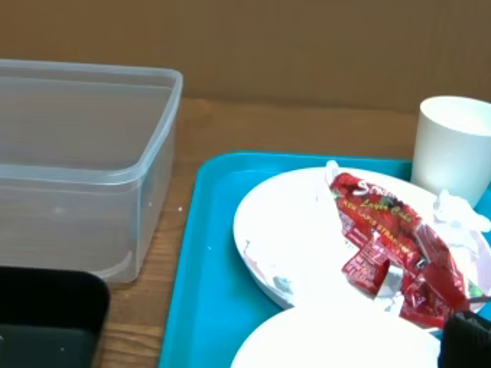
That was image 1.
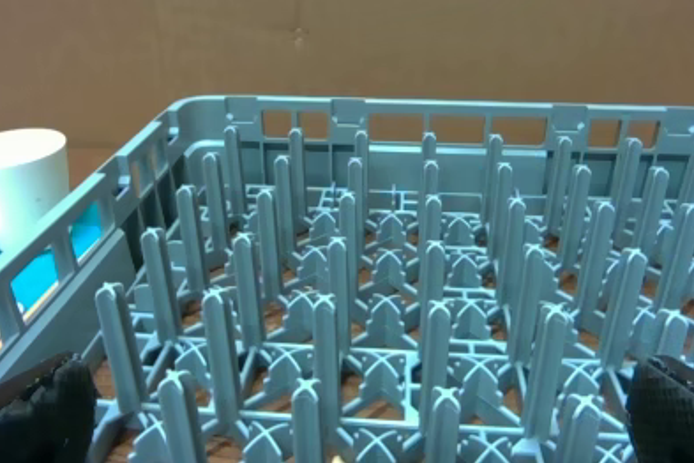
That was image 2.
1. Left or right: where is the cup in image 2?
left
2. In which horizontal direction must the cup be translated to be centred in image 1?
left
